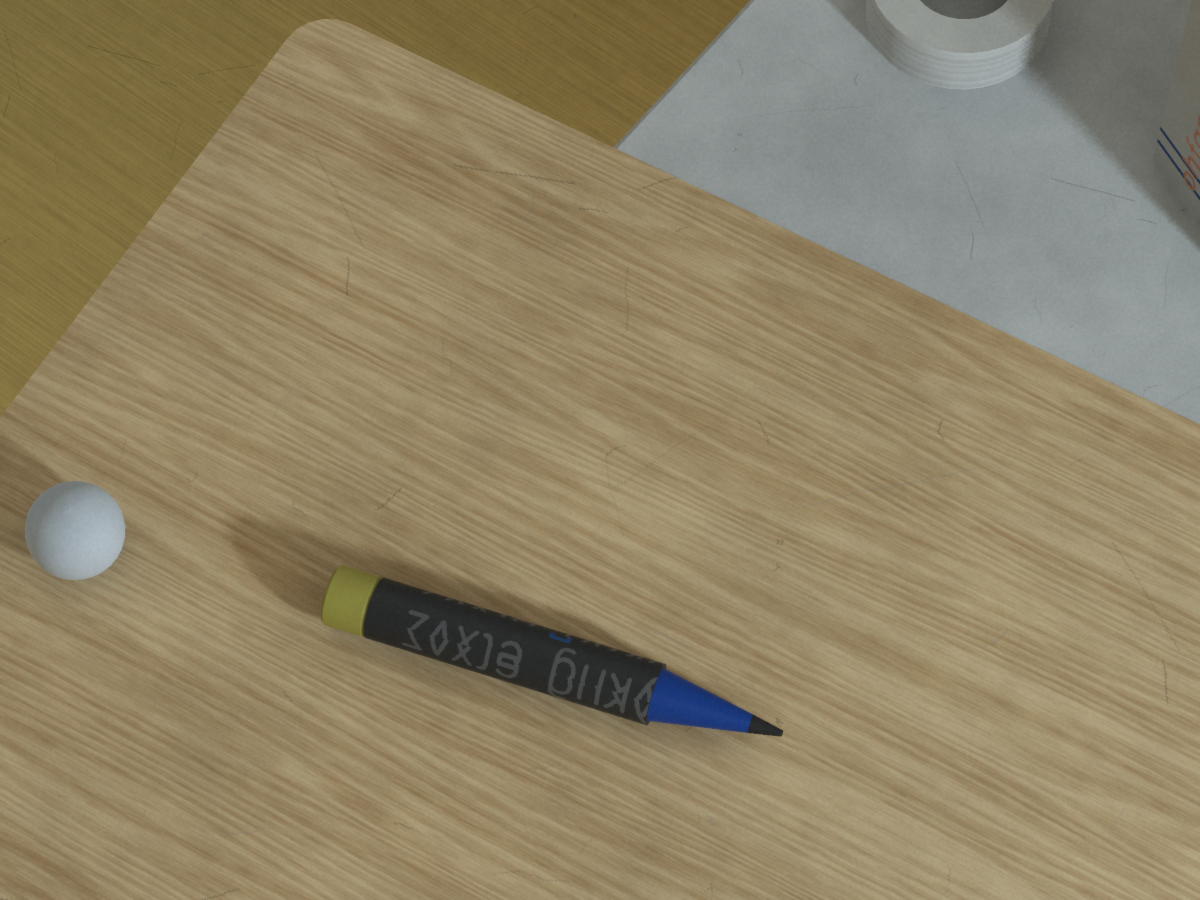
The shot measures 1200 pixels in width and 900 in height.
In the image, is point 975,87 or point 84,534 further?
point 975,87

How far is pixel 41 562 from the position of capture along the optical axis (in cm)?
89.5

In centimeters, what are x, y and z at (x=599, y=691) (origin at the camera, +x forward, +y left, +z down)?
(87.5, 0.0, 6.6)

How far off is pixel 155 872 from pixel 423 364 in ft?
0.56

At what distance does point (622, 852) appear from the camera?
868 mm

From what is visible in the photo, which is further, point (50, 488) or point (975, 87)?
point (975, 87)

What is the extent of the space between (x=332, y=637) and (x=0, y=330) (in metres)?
1.12

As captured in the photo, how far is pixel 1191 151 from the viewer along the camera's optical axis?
0.94 metres

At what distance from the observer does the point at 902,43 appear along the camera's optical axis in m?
0.98

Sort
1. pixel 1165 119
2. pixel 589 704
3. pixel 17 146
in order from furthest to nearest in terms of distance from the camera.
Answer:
pixel 17 146, pixel 1165 119, pixel 589 704

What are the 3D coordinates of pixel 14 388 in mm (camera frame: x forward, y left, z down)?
(1954, 355, -37)

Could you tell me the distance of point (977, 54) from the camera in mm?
971

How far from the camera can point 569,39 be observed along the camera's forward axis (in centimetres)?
207.2

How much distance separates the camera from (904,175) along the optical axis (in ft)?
3.19

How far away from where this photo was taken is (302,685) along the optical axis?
0.89 meters

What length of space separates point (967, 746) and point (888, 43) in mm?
230
